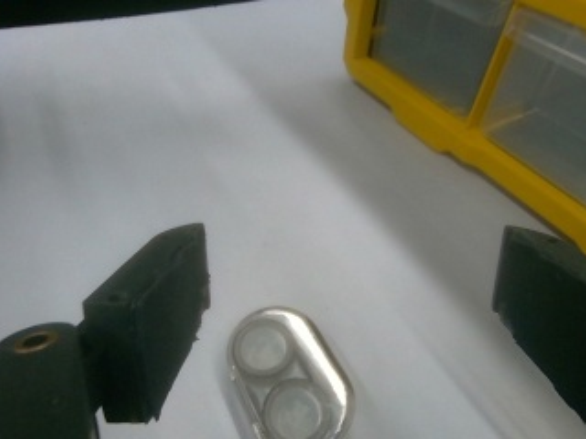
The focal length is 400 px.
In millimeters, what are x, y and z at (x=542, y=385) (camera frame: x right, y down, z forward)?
(115, 76, 176)

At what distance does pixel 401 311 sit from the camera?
0.20 metres

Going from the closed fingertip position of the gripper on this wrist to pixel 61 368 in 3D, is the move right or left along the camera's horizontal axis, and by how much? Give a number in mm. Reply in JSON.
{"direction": "left", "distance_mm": 47}

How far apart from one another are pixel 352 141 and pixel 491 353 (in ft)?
0.57

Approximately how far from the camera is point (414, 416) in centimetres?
16.6

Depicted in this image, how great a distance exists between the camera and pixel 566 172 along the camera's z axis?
0.22 m

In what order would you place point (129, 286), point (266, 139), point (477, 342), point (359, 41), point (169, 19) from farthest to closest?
point (169, 19) > point (359, 41) > point (266, 139) > point (477, 342) > point (129, 286)

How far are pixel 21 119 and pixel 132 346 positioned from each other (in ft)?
1.00

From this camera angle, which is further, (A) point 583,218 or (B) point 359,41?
(B) point 359,41

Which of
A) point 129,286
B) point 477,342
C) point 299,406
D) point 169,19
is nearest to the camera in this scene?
point 129,286

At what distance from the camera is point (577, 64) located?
0.19m

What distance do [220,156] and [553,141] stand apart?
0.691 feet

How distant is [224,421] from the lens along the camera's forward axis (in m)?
0.16

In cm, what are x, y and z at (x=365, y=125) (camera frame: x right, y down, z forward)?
(5.7, -7.4, 31.1)

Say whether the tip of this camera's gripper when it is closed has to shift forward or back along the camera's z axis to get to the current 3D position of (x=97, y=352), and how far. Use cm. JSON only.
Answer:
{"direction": "back", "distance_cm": 4.6}

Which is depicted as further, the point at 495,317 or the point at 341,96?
the point at 341,96

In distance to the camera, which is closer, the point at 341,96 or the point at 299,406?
the point at 299,406

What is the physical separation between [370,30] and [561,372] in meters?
0.31

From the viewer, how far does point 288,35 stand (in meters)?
0.41

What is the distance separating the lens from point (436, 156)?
0.29 metres

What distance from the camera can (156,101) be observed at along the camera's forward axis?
1.059ft

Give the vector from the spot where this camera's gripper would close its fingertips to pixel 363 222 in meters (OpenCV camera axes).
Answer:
(0.028, -0.005, 0.129)

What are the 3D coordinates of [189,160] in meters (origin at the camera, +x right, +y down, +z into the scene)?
(-0.070, -0.041, 0.275)

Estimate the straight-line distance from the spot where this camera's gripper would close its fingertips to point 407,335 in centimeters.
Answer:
10.2

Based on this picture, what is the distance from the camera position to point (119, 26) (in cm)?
41.1

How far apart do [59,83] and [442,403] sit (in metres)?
0.36
